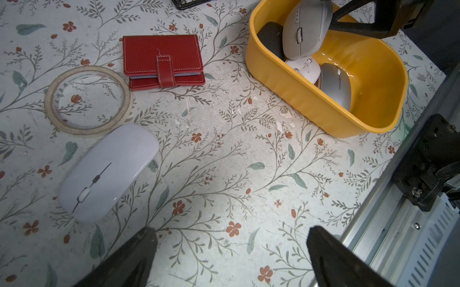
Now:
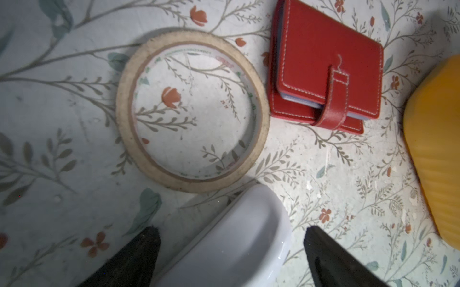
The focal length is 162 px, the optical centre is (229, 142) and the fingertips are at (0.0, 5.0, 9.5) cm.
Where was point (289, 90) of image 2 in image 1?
[131, 73]
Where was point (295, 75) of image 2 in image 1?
[133, 66]
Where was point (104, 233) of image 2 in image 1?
[49, 165]
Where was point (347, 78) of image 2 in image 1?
[169, 57]
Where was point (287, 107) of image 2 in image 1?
[138, 83]
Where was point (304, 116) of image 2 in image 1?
[151, 84]
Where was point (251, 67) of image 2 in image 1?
[113, 72]
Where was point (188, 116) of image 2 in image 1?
[86, 104]
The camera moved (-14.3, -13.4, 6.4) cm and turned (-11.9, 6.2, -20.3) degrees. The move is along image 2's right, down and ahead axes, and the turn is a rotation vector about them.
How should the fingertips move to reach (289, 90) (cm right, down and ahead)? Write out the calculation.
Match in image 1: (131, 73)
Lens distortion: small
Without the rotation = (131, 73) rotated by (11.9, -6.2, 20.3) degrees = (133, -20)
Parallax in x = 133 - 289 = -156 px
Pixels from centre = 133 - 229 = -96 px
Depth = (focal length * move right - pixels from centre * move ahead) / parallax = (162 * (-14.3) - (-96) * 6.4) / (-156) = (-2316.6 - (-614.4)) / (-156) = -1702.2 / (-156) = 10.9 cm
Right of the camera ~ 4.1 cm
Down from the camera ~ -3.3 cm
Offset = (right, down, depth) - fingertips = (4.1, -3.3, 10.9) - (0.0, 5.0, 9.5) = (4.1, -8.3, 1.4) cm
Between the fingers? no
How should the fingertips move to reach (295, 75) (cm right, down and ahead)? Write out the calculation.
Match in image 1: (133, 66)
Lens distortion: small
Without the rotation = (133, 66) rotated by (11.9, -6.2, 20.3) degrees = (137, -29)
Parallax in x = 137 - 295 = -158 px
Pixels from centre = 137 - 229 = -92 px
Depth = (focal length * move right - pixels from centre * move ahead) / parallax = (162 * (-14.3) - (-92) * 6.4) / (-158) = (-2316.6 - (-588.8)) / (-158) = -1727.8 / (-158) = 10.9 cm
Right of the camera ~ 4.4 cm
Down from the camera ~ -4.3 cm
Offset = (right, down, depth) - fingertips = (4.4, -4.3, 10.9) - (0.0, 5.0, 9.5) = (4.4, -9.3, 1.4) cm
Between the fingers? no
